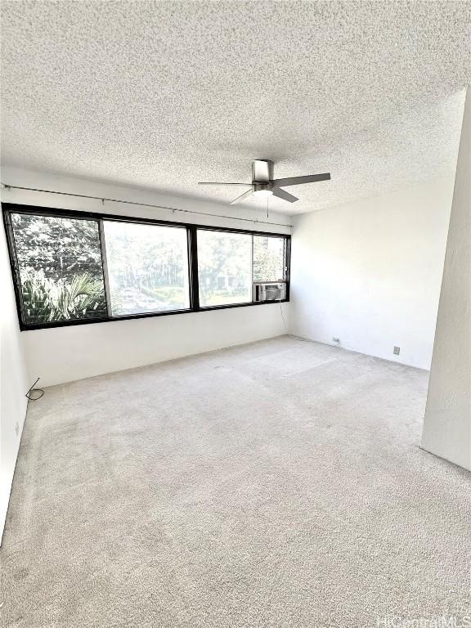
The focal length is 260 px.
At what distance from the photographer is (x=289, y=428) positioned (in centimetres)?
223

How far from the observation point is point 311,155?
2520 millimetres

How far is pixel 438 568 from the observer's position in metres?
1.16

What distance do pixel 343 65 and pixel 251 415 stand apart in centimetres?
258

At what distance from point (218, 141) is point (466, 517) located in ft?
10.2

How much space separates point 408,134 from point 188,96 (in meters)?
1.78

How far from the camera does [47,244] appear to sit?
3.00m

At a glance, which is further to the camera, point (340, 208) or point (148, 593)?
point (340, 208)

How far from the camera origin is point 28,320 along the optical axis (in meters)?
2.95

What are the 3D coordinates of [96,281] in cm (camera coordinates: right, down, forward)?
(-181, -42, 333)

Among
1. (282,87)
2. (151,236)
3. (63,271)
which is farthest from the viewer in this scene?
(151,236)

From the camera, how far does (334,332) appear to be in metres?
4.60

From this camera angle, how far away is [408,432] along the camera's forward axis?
215 cm

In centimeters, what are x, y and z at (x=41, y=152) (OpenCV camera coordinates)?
(-182, -152, 241)

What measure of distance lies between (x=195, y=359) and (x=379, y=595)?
3231 millimetres

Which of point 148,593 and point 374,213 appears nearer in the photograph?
point 148,593

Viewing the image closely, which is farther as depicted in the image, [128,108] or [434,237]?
[434,237]

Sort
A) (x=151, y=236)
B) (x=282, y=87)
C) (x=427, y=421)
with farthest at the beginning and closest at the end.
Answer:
(x=151, y=236) > (x=427, y=421) > (x=282, y=87)

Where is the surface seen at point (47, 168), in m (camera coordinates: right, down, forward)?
(-2.04, -1.58, 2.78)

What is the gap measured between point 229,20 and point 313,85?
650 mm

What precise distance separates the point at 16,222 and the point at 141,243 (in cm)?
135

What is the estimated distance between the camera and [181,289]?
408cm

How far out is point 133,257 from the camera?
3.62 metres
